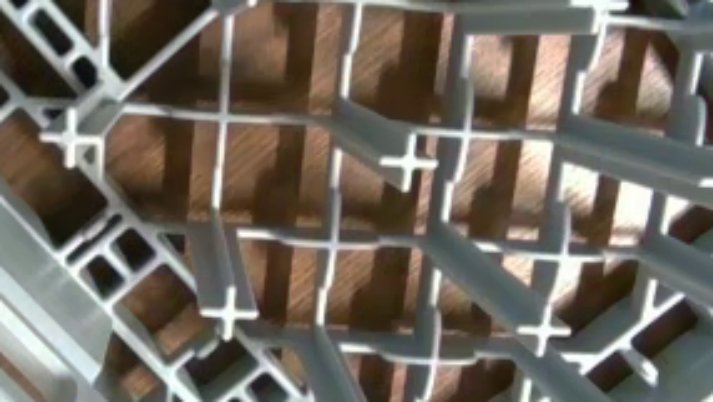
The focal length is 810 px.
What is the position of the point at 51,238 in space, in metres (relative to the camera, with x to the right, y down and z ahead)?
(-0.101, 0.013, 0.257)

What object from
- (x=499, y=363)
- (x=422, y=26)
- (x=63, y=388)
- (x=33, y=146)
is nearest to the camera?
(x=63, y=388)

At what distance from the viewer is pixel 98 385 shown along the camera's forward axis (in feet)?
0.72

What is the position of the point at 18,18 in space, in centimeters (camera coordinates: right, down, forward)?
(-10.1, -5.5, 23.0)

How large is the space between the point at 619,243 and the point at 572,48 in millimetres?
73

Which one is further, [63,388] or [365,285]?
[365,285]

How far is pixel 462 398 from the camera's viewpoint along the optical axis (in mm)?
310

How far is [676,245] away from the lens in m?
0.28

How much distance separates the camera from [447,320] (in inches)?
11.59

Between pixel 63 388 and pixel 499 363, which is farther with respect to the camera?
pixel 499 363

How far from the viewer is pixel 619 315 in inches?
11.89

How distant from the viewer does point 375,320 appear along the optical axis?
29.2cm

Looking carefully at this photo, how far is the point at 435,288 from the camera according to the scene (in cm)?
27.9

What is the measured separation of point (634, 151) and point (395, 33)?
8.2 centimetres

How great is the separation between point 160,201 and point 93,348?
5.9 centimetres

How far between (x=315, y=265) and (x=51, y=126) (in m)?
0.10

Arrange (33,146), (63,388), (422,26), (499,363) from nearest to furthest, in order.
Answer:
(63,388) → (33,146) → (422,26) → (499,363)

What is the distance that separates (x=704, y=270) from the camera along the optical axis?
26.8 centimetres

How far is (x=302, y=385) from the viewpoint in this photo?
278 mm

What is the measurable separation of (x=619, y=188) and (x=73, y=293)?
0.617ft

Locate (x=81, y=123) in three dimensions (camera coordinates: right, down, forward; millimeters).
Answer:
(-82, -23, 232)

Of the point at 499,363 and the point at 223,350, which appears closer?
the point at 223,350

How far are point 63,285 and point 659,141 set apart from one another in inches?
6.87
